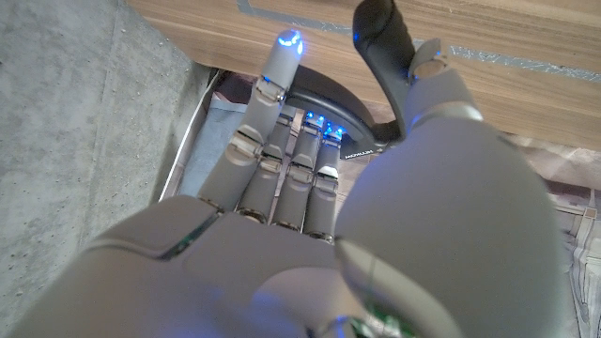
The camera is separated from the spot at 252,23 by thirty-two centimetres.
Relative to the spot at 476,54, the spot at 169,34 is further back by fourteen centimetres.
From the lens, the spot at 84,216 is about thirty-seven centimetres away.
